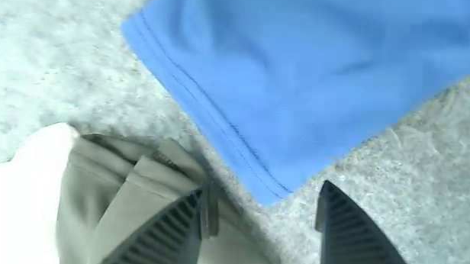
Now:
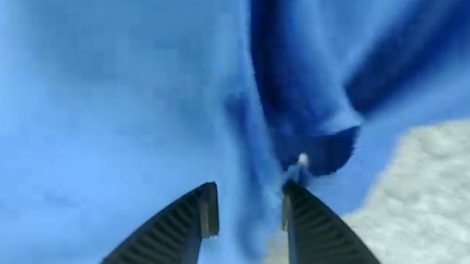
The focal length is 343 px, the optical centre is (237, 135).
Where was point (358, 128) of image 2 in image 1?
out of view
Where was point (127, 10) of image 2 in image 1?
out of view
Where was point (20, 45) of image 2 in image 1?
out of view
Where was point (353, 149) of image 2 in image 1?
out of view
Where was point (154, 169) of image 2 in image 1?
out of view
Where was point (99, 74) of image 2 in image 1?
out of view
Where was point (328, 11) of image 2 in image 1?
out of view
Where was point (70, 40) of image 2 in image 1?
out of view
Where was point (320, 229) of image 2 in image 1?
on the gripper
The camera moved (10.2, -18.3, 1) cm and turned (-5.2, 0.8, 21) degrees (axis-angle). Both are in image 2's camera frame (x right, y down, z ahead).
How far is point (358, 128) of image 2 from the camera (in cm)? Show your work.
In image 1: out of view, so can't triangulate
Depth by eye ~ 13.6 cm
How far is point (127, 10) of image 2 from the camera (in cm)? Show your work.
In image 1: out of view, so can't triangulate
Depth by eye ~ 12.8 cm
